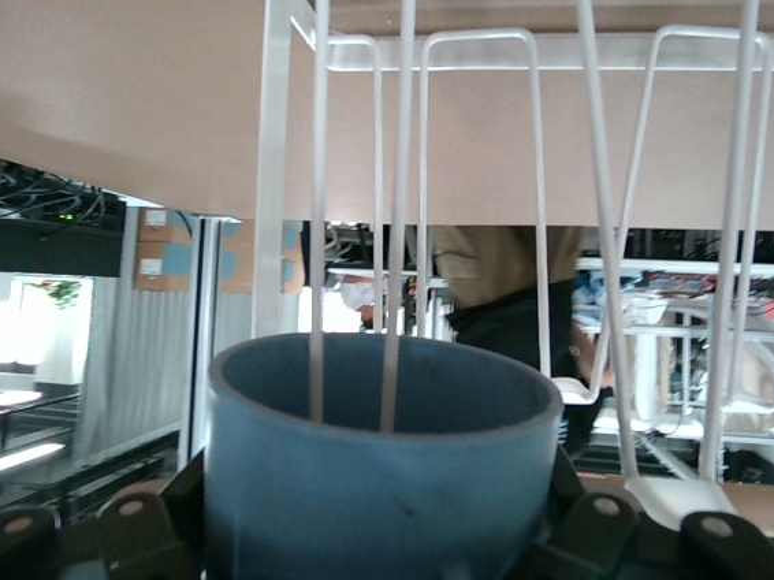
> What's the sideways correction so the jaws line up with the light-blue cup near (338, 498), in cm?
Left: 0.2 cm.
